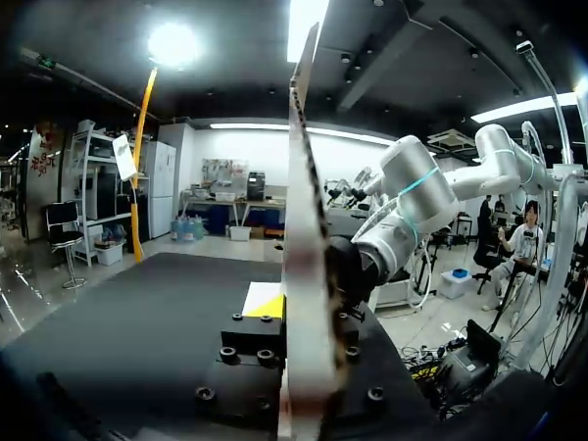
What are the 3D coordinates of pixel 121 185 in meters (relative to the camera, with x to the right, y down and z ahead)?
(-3.032, -0.617, 2.661)

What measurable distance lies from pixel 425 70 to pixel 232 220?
491.8 cm

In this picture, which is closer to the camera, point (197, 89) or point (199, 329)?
point (199, 329)

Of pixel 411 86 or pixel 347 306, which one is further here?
pixel 411 86

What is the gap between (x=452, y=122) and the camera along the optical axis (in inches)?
123.16

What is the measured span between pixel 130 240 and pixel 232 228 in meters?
2.069

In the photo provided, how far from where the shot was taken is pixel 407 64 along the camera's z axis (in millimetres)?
2229

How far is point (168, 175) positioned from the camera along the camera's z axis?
3.865 metres

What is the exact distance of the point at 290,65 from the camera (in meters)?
2.880

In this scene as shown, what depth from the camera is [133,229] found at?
33.12 inches

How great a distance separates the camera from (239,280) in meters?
0.527

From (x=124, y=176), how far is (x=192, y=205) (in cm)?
398.3

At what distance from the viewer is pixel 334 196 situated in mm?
2158

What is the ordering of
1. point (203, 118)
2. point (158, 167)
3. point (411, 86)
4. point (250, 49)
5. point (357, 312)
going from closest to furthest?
point (357, 312), point (250, 49), point (411, 86), point (158, 167), point (203, 118)

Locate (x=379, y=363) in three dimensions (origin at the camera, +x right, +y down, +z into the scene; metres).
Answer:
(0.133, 0.220, 0.244)

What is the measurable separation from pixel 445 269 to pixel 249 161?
190.38 inches

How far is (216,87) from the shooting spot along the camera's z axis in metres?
3.593

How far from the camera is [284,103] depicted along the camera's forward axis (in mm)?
4454

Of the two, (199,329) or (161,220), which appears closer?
(199,329)

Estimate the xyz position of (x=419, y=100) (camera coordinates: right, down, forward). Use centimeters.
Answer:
(269.0, -255.4, 325.8)

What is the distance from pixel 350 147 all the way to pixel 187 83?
4210 millimetres

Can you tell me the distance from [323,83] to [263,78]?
1.224 meters

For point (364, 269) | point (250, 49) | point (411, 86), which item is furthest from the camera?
point (411, 86)
